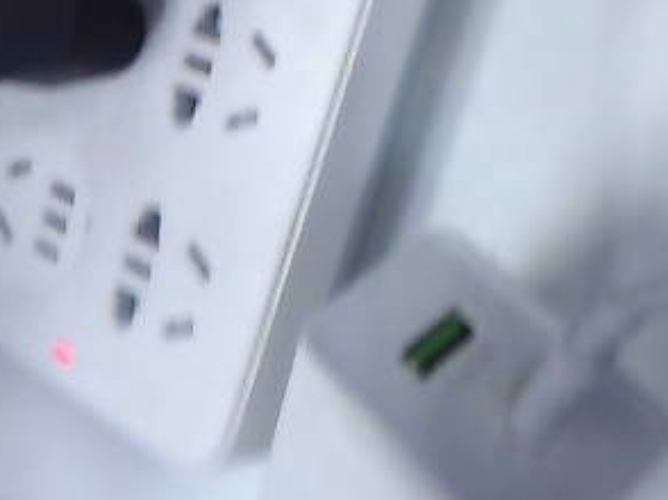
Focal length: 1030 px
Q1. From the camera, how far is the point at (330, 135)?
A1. Roughly 18.1 cm.

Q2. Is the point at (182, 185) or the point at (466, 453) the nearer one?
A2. The point at (466, 453).

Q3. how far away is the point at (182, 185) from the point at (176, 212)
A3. Roughly 0.6 cm.

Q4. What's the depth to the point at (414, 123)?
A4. Roughly 20.1 cm.

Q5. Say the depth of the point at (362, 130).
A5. Roughly 18.8 cm.

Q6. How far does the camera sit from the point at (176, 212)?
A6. Roughly 19.9 cm.

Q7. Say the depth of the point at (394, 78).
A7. Roughly 18.9 cm.

